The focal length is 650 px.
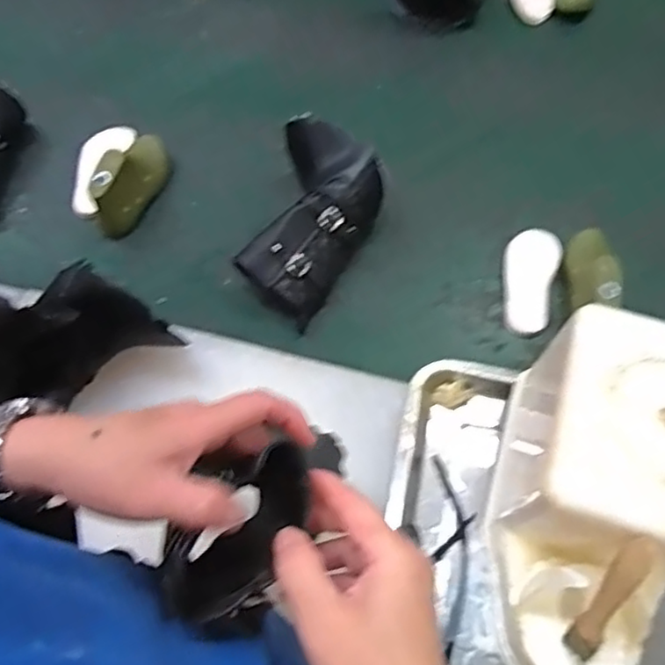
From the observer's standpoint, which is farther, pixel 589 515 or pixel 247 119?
pixel 247 119

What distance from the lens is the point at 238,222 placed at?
2.562 feet

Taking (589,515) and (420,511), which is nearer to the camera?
(589,515)

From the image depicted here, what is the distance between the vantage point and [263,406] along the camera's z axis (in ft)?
1.098

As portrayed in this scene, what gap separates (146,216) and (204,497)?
0.549 m

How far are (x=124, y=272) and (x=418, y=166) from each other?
391 millimetres

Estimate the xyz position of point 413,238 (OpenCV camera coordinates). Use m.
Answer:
(0.097, -0.113, 0.783)

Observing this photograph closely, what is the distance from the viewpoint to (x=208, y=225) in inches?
30.66

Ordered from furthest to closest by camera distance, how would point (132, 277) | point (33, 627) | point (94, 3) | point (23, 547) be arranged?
point (94, 3) > point (132, 277) > point (23, 547) > point (33, 627)

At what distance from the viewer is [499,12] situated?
967 millimetres

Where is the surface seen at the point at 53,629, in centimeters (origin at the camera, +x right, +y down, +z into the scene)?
(-9.6, 10.2, 22.3)

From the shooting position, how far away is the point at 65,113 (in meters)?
0.845

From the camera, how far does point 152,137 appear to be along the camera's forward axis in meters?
0.798

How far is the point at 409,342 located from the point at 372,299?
0.069 meters

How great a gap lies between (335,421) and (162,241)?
1.062 ft

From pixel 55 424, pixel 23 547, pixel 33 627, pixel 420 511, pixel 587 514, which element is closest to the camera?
pixel 33 627

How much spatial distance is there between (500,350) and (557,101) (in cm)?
44.5

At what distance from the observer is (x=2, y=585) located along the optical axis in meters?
0.226

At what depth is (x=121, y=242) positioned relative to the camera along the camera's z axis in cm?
75.7

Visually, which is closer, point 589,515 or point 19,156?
point 589,515

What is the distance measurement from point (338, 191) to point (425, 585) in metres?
0.514

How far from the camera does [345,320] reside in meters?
0.709

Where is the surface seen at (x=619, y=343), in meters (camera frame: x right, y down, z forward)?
(0.195, 0.007, 0.442)
